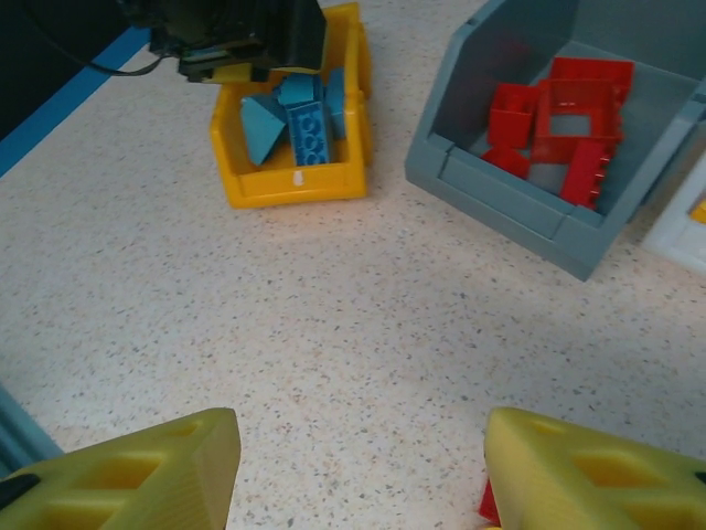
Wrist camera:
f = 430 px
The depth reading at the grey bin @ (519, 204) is 285 millimeters.
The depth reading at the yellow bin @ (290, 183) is 354 millimeters.
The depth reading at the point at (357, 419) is 294 millimeters.
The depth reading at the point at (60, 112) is 545 millimeters.
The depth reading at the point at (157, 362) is 344 millimeters.
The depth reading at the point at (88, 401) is 339 millimeters.
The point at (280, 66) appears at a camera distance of 288 millimeters.
